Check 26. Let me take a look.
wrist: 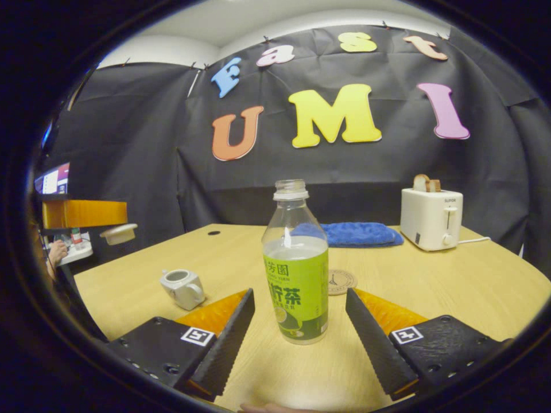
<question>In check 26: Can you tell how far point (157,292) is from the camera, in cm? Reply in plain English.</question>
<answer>Somewhere near 31.1 centimeters.</answer>
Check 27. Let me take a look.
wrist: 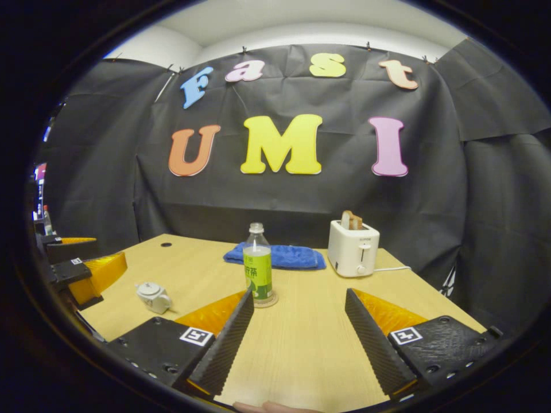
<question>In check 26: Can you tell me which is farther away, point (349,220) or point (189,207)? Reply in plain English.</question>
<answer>Looks like point (189,207).</answer>
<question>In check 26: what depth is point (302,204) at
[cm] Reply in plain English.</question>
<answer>The depth is 16.2 centimeters.</answer>
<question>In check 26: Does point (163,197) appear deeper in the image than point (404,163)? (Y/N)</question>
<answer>Y.</answer>
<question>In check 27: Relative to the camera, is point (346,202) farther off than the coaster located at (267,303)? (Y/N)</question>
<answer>Y.</answer>
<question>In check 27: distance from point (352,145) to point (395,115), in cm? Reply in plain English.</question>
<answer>Looks like 29.3 centimeters.</answer>
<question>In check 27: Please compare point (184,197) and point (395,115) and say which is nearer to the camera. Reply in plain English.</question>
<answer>Point (395,115) is nearer.</answer>
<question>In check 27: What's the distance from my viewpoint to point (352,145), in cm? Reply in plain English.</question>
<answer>68.6 centimeters.</answer>
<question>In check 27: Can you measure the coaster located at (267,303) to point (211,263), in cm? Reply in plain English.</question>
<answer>About 31.1 centimeters, straight-line.</answer>
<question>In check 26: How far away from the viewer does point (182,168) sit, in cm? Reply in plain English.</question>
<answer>Roughly 112.6 centimeters.</answer>
